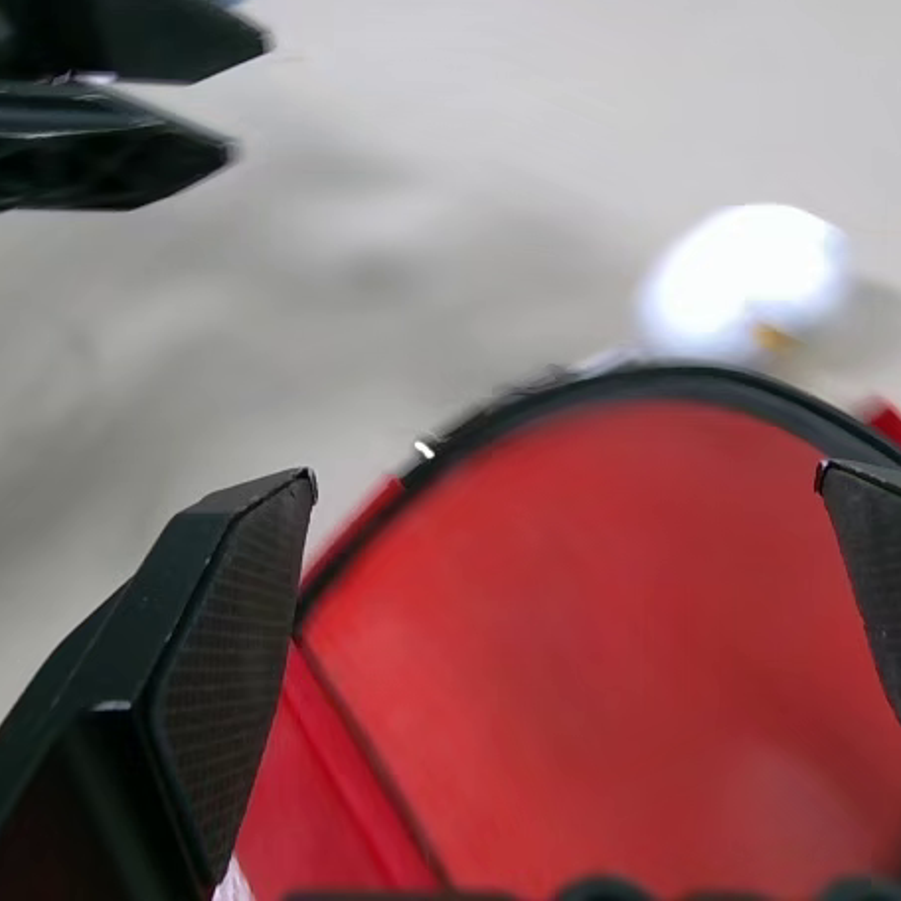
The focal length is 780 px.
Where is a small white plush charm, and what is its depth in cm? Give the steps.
Pixel: (757, 277)
Opposite edges: (651, 273), (846, 294)
Size in pixels = √((846 - 651)² + (294 - 273)²) = 196 px
True size ≈ 6.1 cm
Depth = focal length × true size / size in pixels = 780 × 6.1 / 196 = 24.3 cm
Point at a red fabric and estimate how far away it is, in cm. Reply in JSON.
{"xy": [336, 803], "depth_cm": 19.2}
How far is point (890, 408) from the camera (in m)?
0.23
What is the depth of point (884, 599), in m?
0.09
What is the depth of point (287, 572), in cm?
9.3
